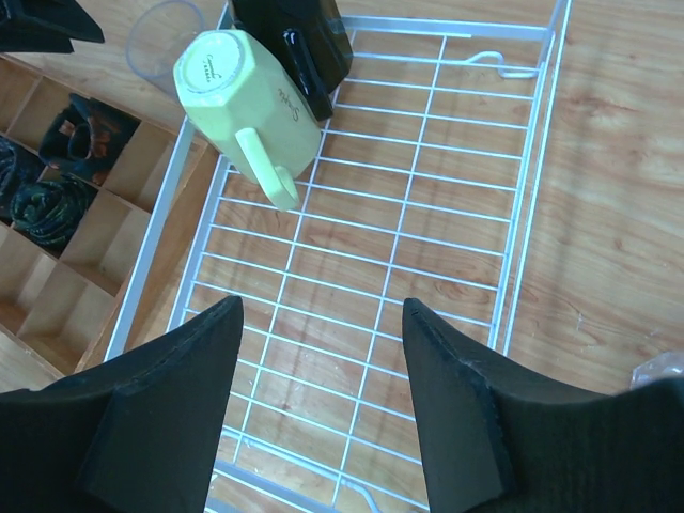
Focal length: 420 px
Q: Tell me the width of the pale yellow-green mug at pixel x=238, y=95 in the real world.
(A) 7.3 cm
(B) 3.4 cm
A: (A) 7.3 cm
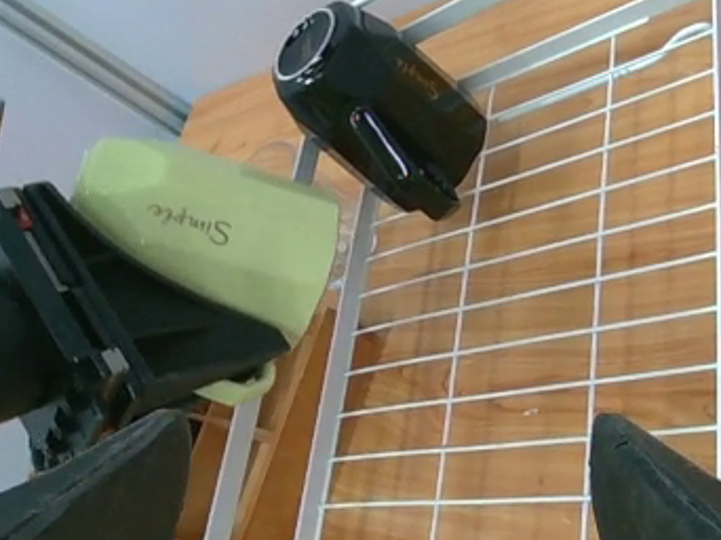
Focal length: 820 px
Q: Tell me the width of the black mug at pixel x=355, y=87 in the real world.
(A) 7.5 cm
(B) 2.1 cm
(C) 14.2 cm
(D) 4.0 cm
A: (A) 7.5 cm
